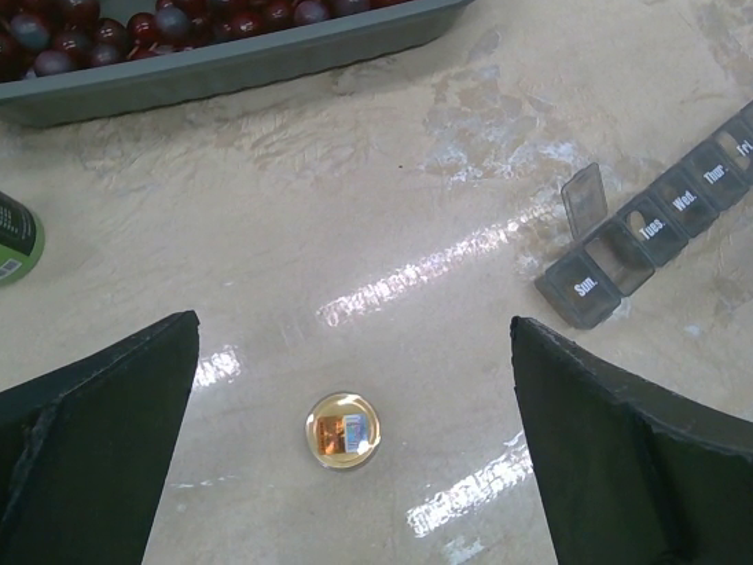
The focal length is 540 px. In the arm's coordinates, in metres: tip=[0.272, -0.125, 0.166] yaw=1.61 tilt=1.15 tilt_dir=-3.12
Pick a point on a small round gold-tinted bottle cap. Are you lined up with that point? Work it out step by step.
Small round gold-tinted bottle cap: pixel (341, 421)
Going straight down, the gripper lands at: (353, 369)
Gap right in the picture ≈ -0.006 m
Gap up in the picture ≈ -0.027 m
Picture right, in the arm's axes = (cos(yaw), sin(yaw)) = (cos(1.61), sin(1.61)) = (-0.039, 0.999)
Picture up, in the arm's axes = (-sin(yaw), cos(yaw)) = (-0.999, -0.039)
Move = gap right · picture right + gap up · picture up = -0.006 · (-0.039, 0.999) + (-0.027) · (-0.999, -0.039) = (0.027, -0.005) m
Goal = tip + move = (0.272, -0.125) + (0.027, -0.005) = (0.299, -0.130) m
Distance to move = √(0.027² + (-0.005)²) = 0.027 m
Lined up (within 0.02 m)? 0.027 ≥ 0.02, so no
